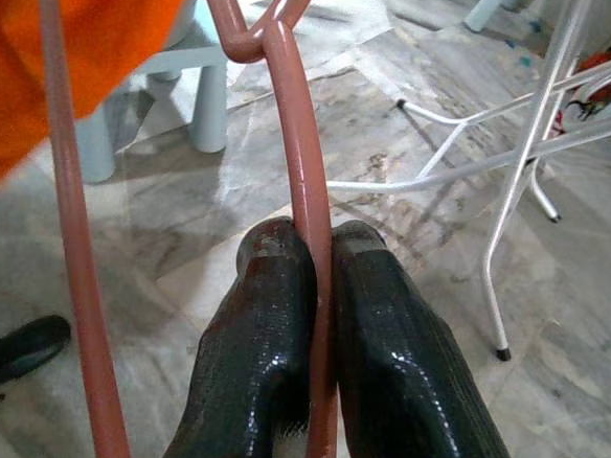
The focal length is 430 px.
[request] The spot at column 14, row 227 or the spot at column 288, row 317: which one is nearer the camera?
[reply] the spot at column 288, row 317
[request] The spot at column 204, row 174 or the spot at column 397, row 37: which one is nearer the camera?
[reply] the spot at column 204, row 174
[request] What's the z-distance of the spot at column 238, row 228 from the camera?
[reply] 0.893 m
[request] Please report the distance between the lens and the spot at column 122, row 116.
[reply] 0.937 m
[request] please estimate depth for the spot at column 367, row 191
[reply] 0.973 m
